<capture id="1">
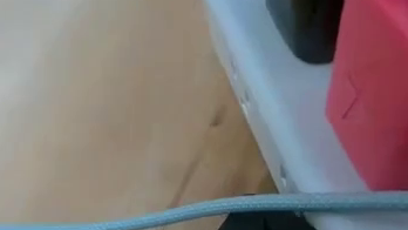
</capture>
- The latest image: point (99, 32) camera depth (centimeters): 19.1
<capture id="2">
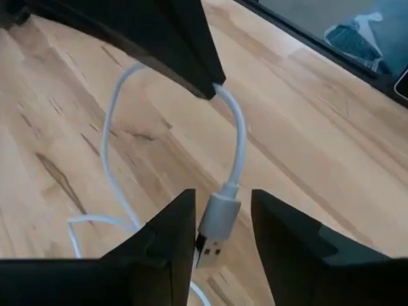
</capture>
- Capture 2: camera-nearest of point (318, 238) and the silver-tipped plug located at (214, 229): point (318, 238)
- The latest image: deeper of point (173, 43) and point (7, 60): point (7, 60)
